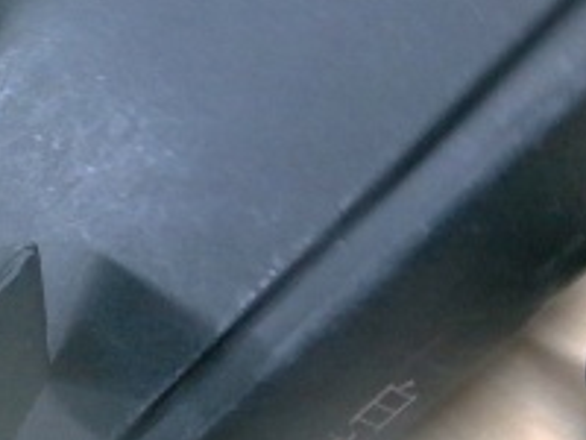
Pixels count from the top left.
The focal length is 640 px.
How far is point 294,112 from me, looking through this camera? It's about 3.3 in away.
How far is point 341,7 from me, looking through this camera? It's about 3.3 in away.
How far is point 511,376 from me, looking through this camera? It's about 5.0 in away.
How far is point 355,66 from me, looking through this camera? It's about 3.2 in away.
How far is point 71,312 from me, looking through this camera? It's about 3.7 in away.
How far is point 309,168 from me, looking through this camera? It's about 3.2 in away.
